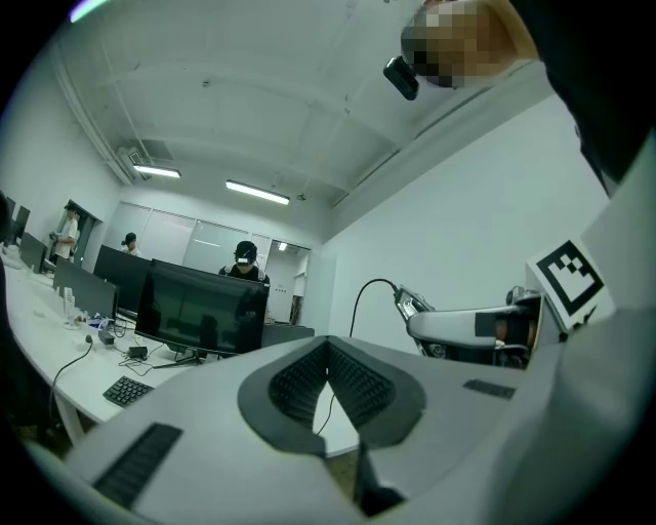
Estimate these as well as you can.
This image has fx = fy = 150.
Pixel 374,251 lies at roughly 1.85 m from the camera.
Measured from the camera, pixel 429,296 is 1.11 m away.
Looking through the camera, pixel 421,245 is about 1.28 m away.
